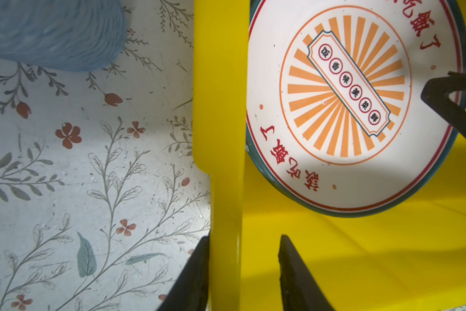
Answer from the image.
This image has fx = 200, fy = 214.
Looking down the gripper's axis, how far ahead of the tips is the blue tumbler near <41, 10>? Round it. 0.02 meters
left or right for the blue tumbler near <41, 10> Left
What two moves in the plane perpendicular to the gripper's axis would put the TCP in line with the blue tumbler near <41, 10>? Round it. 0.07 meters to the left, then 0.09 meters up
